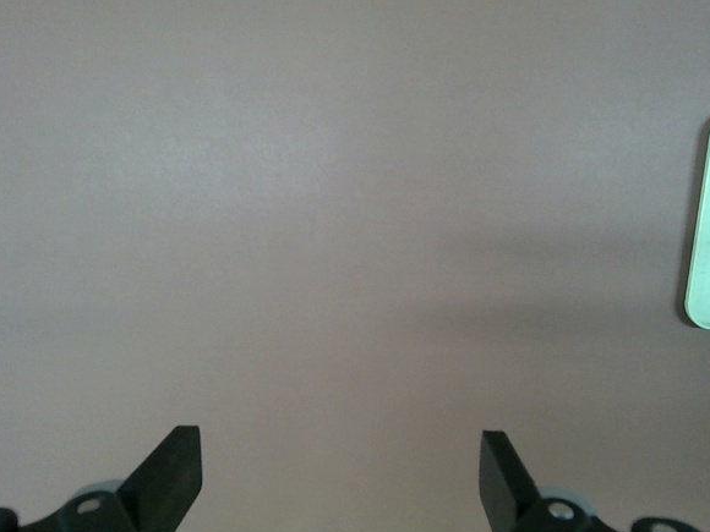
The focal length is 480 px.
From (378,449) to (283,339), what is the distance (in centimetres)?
19.5

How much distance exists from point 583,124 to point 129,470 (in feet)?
2.427

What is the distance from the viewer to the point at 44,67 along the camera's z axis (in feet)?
1.909

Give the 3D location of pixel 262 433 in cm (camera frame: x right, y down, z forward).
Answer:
(-12.3, 22.5, 63.3)

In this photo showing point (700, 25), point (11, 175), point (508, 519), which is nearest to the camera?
point (508, 519)

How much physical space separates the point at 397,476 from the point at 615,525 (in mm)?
304

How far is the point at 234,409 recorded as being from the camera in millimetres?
630

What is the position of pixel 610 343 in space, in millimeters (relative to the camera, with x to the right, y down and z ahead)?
(325, 98, 588)

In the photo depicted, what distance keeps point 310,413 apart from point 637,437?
0.432 metres

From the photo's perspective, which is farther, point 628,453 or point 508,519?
point 628,453

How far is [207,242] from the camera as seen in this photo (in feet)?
1.971

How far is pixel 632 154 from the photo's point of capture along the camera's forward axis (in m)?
0.554

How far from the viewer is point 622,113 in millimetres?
549

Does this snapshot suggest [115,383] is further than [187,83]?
Yes

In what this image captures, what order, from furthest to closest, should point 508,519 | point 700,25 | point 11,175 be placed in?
point 11,175 > point 700,25 > point 508,519

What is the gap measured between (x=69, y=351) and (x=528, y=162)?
0.636 metres

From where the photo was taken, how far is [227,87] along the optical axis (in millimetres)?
572

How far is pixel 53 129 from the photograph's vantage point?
59.2 cm

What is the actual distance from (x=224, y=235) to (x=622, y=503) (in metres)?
0.634

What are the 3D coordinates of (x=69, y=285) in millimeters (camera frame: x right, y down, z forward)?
(-368, 26, 620)

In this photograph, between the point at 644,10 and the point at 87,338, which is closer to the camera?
the point at 644,10

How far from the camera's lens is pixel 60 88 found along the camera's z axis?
1.917 ft

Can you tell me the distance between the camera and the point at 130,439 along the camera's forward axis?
644mm
